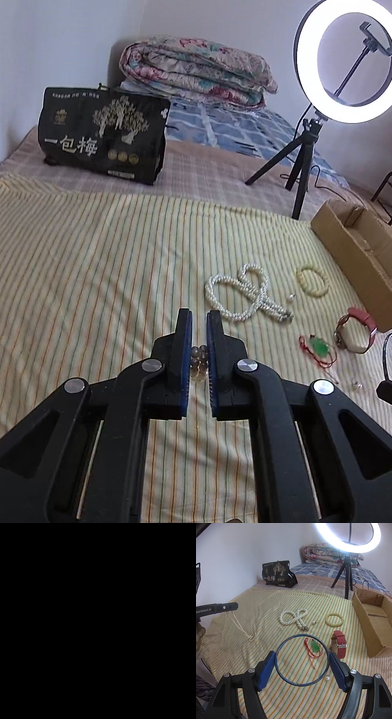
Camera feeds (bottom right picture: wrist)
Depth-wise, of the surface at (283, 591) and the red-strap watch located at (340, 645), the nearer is the red-strap watch located at (340, 645).
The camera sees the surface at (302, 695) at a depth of fourteen centimetres.
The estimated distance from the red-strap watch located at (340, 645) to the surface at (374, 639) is nine centimetres.
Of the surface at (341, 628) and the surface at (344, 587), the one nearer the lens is the surface at (341, 628).
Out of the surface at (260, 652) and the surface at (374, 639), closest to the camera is the surface at (374, 639).
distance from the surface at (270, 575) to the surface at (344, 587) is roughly forty-three centimetres
